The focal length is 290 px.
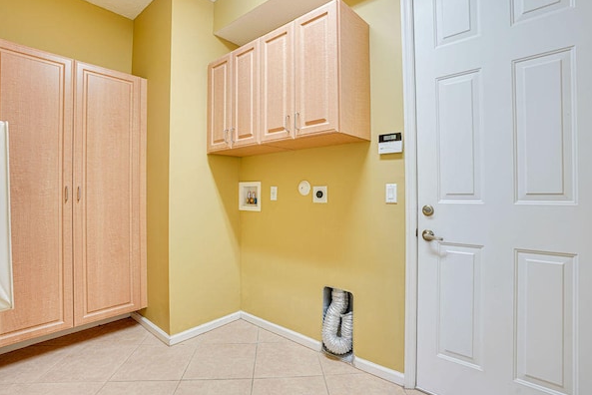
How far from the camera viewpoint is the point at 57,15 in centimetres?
231

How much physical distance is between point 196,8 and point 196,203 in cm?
160

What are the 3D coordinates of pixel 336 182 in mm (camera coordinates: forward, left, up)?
(2047, -287, 110)

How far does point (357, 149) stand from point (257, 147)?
74 centimetres

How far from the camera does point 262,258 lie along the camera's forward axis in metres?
2.55

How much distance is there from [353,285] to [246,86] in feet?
5.30

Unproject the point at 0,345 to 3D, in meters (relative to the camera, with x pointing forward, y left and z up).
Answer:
(1.81, 1.84, -0.92)

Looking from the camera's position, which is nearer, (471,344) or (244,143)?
(471,344)

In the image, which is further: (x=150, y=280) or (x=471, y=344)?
(x=150, y=280)

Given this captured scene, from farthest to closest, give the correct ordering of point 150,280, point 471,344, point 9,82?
point 150,280 > point 9,82 > point 471,344

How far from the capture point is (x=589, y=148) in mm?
1252

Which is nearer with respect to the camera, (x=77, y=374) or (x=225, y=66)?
(x=77, y=374)

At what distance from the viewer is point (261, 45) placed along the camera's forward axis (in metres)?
2.05

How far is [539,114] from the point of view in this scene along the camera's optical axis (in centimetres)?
135

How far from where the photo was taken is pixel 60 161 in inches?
80.3

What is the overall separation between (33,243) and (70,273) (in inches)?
12.3

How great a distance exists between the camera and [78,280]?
213cm

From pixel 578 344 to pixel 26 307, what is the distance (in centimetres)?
306

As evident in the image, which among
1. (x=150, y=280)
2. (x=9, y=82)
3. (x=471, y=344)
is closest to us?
(x=471, y=344)

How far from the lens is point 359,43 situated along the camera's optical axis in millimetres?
1810

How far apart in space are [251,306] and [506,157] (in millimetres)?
2220

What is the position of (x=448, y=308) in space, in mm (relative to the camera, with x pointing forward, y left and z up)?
(1616, -840, -612)

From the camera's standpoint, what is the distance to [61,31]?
7.65 feet
